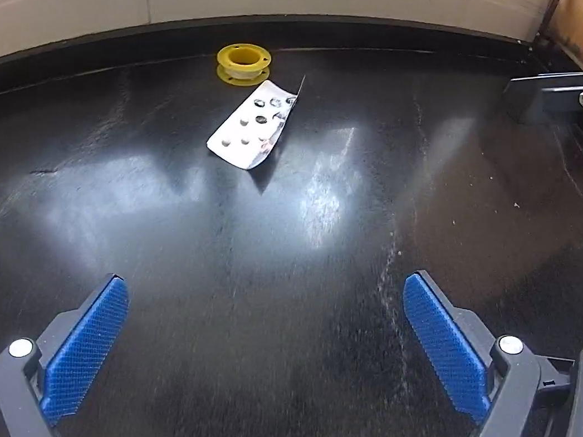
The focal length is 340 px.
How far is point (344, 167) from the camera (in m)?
0.286
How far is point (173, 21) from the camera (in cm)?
34.3
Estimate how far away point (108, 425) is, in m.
0.148
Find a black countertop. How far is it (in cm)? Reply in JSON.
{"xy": [206, 319], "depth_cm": 19.9}
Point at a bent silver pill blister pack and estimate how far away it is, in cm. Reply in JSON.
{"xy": [253, 126], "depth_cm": 29.8}
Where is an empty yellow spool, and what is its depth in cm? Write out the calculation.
Position in the image: (243, 64)
Edges: (216, 65), (269, 65)
Size in pixels = 269 - 216 = 53 px
Real size ~ 5.3 cm
Distance from the camera = focal length * real size / size in pixels = 340 * 5.3 / 53 = 34.0 cm
